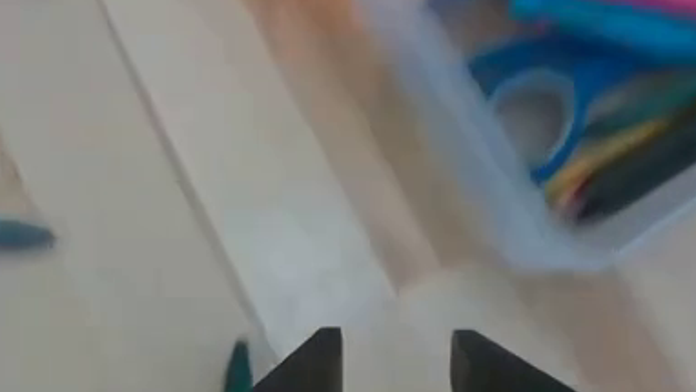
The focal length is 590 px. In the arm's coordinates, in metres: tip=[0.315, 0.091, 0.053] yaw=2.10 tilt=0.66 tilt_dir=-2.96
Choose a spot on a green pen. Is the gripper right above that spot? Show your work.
Green pen: at (235, 374)
Spot straight below the gripper: (317, 370)
Error right in the image ≈ -0.024 m
Error up in the image ≈ -0.002 m
Image right, in the arm's axes = (cos(yaw), sin(yaw)) = (cos(2.10), sin(2.10)) = (-0.505, 0.863)
Image up, in the arm's axes = (-sin(yaw), cos(yaw)) = (-0.863, -0.505)
Move = error right × image right + error up × image up = -0.024 × (-0.505, 0.863) + (-0.002) × (-0.863, -0.505) = (0.014, -0.020) m
Target = tip + move = (0.315, 0.091) + (0.014, -0.020) = (0.329, 0.071) m
Distance to move = √(0.014² + (-0.020)²) = 0.024 m
Lined up (within 0.02 m)? 0.024 ≥ 0.02, so no
